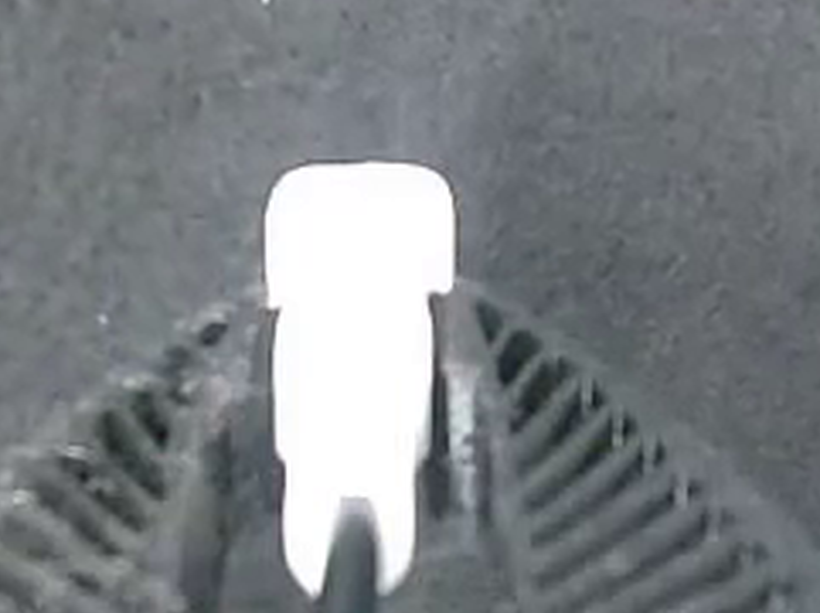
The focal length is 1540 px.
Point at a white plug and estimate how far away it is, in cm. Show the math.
Pixel: (358, 277)
Edge pixels: (273, 378), (430, 378)
Span in the image = 430 − 273 = 157 px
Real span ≈ 1.2 cm
Distance from the camera = focal length × real span / span in the image = 1540 × 1.2 / 157 = 11.8 cm
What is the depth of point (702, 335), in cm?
16.6
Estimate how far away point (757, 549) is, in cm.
9.6
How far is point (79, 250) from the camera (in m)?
0.159
